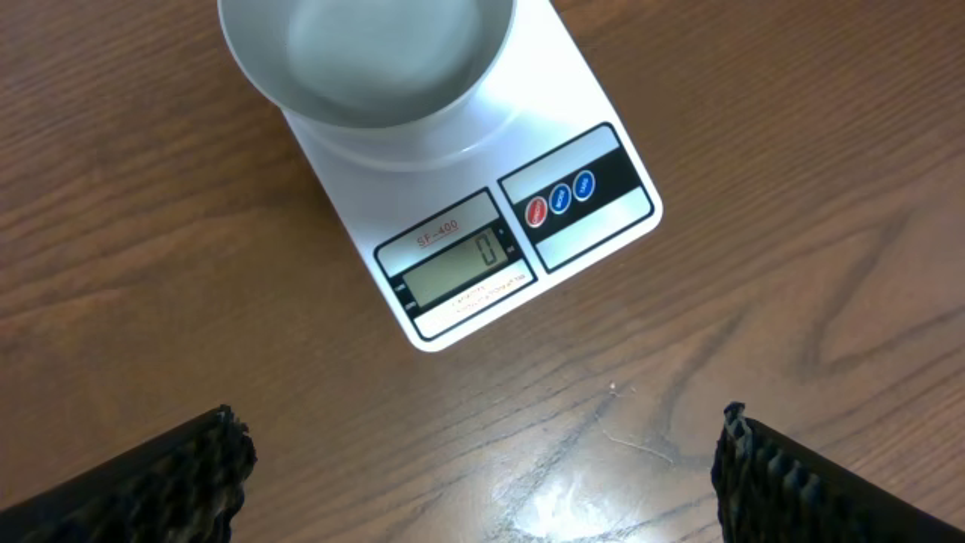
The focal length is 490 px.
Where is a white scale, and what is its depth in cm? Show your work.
Pixel: (493, 202)
Opposite edges: (351, 238), (607, 99)
Apparent size = sqrt((607 - 351)^2 + (238 - 99)^2) = 291 px
Physical size ≈ 15.0 cm
Distance from the camera = focal length * physical size / apparent size = 490 * 15.0 / 291 = 25.3 cm
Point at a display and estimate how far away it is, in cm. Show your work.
Pixel: (477, 255)
Opposite edges: (410, 292), (499, 243)
Apparent size = sqrt((499 - 410)^2 + (292 - 243)^2) = 102 px
Physical size ≈ 5.1 cm
Distance from the camera = focal length * physical size / apparent size = 490 * 5.1 / 102 = 24.5 cm
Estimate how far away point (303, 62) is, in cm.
22.4
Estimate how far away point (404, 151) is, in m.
0.23
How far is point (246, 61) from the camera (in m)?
0.19
